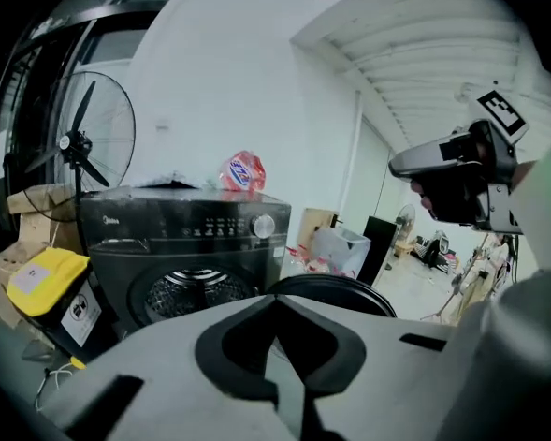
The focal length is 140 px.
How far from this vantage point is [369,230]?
170.3 cm

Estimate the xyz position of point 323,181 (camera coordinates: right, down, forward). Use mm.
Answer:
(545, -453, 1549)

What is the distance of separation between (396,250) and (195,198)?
432.1 cm

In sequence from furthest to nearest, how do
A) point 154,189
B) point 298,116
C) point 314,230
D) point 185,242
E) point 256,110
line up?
point 314,230 > point 298,116 > point 256,110 > point 154,189 > point 185,242

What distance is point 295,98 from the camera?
1082 millimetres

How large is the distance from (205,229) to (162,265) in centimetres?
15.0

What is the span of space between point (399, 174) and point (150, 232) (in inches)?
18.21

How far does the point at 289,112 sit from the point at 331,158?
0.714 metres

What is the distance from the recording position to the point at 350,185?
1.936 metres

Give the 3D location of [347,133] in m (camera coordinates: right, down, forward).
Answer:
(0.916, -1.117, 1.543)

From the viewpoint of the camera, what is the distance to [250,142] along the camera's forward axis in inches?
40.84

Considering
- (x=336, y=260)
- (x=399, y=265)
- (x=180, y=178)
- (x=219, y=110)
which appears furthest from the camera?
(x=399, y=265)

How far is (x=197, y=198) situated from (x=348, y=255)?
1.358 m

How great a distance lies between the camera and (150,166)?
0.739m

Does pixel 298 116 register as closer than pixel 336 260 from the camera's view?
Yes

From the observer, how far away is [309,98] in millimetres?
1147

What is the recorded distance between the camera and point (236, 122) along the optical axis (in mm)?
931

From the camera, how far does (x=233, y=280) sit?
1.418ft

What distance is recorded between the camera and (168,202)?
0.268m

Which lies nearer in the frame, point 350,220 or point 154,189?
point 154,189

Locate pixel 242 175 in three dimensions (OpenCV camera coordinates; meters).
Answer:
(-0.143, -0.199, 0.600)

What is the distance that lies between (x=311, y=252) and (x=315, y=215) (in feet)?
1.503

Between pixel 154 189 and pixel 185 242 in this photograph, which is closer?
pixel 185 242
